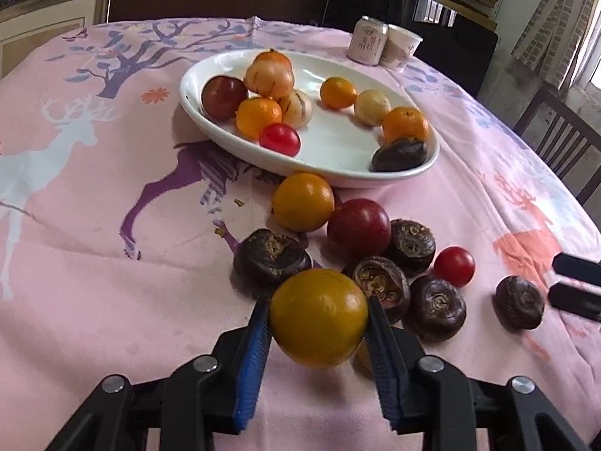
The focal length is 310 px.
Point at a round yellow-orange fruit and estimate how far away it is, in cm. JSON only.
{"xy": [319, 326], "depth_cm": 10.0}
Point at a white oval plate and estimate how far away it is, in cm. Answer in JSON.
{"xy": [322, 154], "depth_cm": 26.0}
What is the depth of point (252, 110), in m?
0.228
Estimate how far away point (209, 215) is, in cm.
19.4
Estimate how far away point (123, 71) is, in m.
0.308
